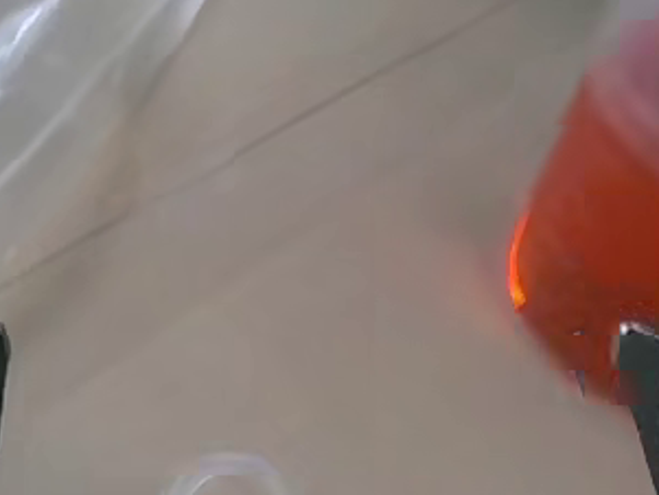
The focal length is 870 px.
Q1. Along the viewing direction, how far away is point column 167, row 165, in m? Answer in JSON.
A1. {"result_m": 0.255}

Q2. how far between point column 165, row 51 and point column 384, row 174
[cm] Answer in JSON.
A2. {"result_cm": 8.4}

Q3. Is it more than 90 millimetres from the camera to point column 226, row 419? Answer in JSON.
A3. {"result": true}

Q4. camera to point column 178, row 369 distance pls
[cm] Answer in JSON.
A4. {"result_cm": 20.7}

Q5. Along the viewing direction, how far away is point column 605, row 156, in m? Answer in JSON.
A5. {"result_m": 0.206}

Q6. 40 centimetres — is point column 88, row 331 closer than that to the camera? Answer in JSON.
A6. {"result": true}

